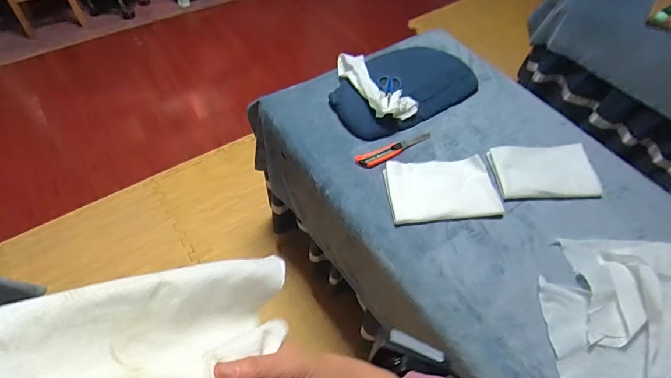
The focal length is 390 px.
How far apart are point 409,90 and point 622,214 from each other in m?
0.58

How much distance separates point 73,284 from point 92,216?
27.2 centimetres

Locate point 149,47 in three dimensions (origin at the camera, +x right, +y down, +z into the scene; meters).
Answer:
(-0.975, -0.740, 2.045)

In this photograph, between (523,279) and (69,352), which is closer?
(69,352)

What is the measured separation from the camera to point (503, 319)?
736 millimetres

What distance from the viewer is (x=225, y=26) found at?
2.04m

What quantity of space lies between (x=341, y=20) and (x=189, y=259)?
1.40 metres

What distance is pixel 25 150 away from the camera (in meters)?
1.60

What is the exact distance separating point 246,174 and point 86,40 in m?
1.13

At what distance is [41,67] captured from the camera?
1807mm

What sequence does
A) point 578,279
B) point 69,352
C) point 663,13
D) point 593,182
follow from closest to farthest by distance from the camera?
point 69,352 → point 578,279 → point 593,182 → point 663,13

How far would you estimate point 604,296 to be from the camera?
0.74 meters

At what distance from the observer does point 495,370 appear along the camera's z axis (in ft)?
2.29

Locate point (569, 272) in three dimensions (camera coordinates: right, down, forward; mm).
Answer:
(468, 166, 782)

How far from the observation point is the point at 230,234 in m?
1.47

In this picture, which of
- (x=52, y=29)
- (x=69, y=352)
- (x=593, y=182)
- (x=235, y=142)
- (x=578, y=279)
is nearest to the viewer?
(x=69, y=352)

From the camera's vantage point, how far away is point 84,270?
1351mm

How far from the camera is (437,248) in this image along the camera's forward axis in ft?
2.66

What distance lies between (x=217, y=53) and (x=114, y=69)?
50.8 cm

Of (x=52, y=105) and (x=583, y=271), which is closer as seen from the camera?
(x=583, y=271)

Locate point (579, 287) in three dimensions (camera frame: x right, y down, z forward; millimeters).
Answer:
(476, 191, 761)

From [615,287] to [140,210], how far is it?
1484mm
